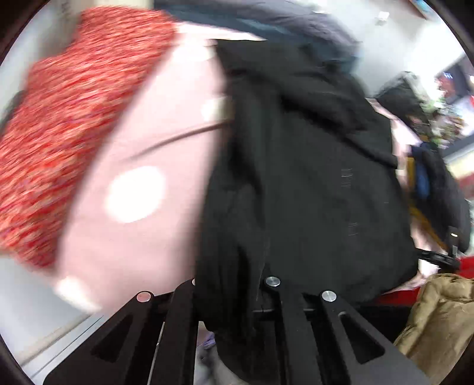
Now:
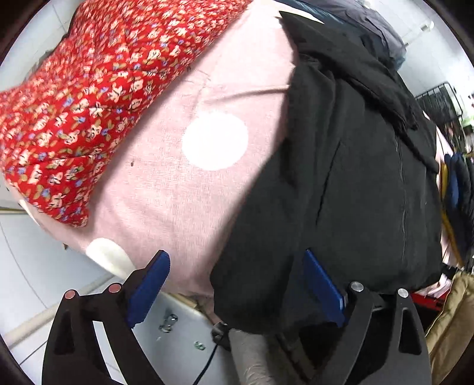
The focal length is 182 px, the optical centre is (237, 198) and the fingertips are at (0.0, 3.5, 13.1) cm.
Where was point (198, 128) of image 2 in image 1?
[118, 185]
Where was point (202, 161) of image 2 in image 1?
[125, 214]
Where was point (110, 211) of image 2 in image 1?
[70, 256]
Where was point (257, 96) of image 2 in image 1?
[179, 140]
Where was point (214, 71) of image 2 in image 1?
[134, 126]
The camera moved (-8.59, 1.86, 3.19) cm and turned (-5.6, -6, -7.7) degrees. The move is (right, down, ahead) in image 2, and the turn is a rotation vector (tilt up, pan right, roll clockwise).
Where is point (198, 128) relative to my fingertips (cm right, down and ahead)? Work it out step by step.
Same point in image 1: (118, 185)
Lens distortion: too large to triangulate
Depth ≈ 18.3 cm
Right of the camera ≈ -4.3 cm
Down from the camera ≈ -7.6 cm
Offset = (right, down, depth) - fingertips = (-4.3, -7.6, 18.3) - (0.0, 3.5, 13.1) = (-4.3, -11.1, 5.2) cm
Between the fingers? no
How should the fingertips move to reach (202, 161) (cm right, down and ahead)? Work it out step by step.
Same point in image 1: (125, 214)
Lens distortion: too large to triangulate
Depth ≈ 18.1 cm
Right of the camera ≈ -3.6 cm
Down from the camera ≈ -3.8 cm
Offset = (right, down, depth) - fingertips = (-3.6, -3.8, 18.1) - (0.0, 3.5, 13.1) = (-3.6, -7.3, 5.0) cm
Between the fingers? no
